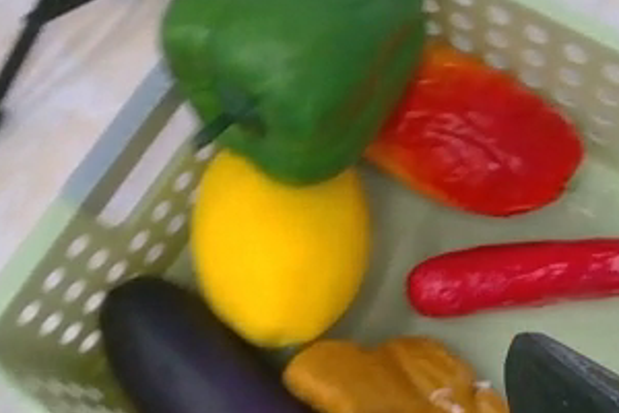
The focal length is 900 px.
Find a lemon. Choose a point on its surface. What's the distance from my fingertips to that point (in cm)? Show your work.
Where the fingertips would meet: at (238, 352), depth ≈ 14.9 cm
Lemon: at (277, 234), depth ≈ 31.5 cm
Forward = object depth − fingertip depth = 31.5 − 14.9 = 16.6 cm
Right of the fingertips ≈ 0.9 cm
Down from the fingertips ≈ -1.9 cm
Distance = √(forward² + right² + down²) = √(16.6² + 0.9² + (-1.9)²) = 16.7 cm
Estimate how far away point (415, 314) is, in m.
0.35
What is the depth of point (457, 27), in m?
0.33
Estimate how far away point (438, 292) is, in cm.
32.9
